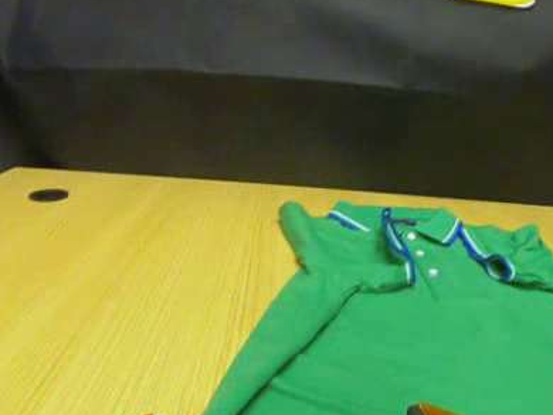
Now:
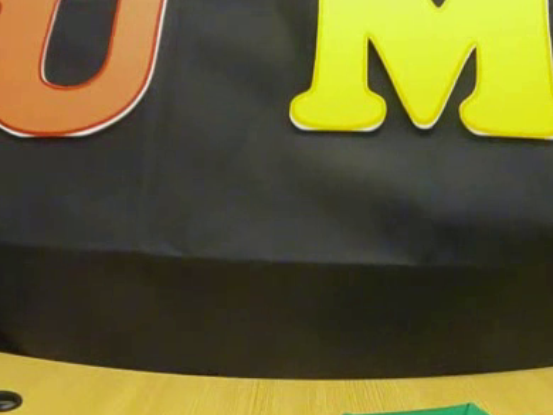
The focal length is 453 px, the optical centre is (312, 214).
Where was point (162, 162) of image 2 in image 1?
[202, 4]
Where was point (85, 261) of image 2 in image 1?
[132, 83]
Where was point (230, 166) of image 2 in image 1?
[256, 7]
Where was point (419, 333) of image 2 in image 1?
[399, 149]
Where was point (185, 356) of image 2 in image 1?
[208, 161]
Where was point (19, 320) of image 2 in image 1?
[66, 141]
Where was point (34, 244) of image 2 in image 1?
[88, 73]
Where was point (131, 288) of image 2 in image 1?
[169, 103]
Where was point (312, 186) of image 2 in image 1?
[319, 24]
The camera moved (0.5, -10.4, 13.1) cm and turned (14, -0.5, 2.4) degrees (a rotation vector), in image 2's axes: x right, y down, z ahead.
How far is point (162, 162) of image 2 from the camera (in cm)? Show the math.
Same point in image 1: (202, 4)
Lens distortion: too large to triangulate
Estimated depth ~ 42.9 cm
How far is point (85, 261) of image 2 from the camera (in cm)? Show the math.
Same point in image 1: (132, 83)
Lens distortion: too large to triangulate
Estimated depth ~ 43.4 cm
